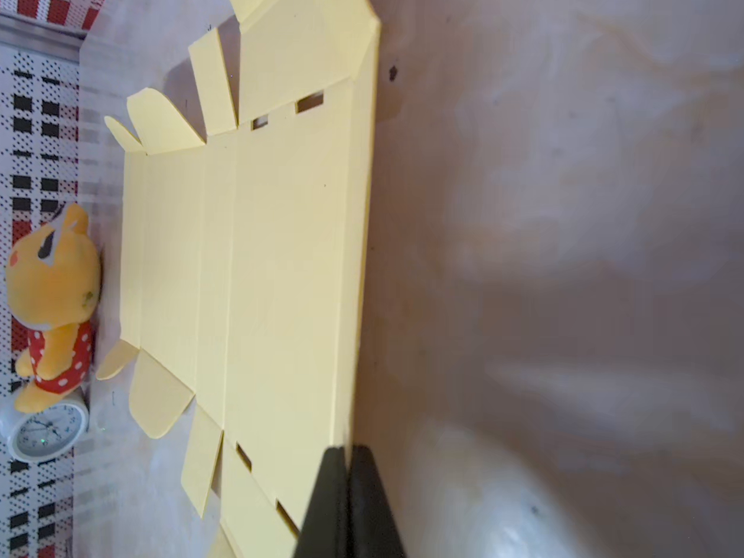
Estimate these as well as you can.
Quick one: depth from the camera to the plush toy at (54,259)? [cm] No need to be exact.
Roughly 39 centimetres.
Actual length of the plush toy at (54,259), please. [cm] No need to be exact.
Roughly 19 centimetres.
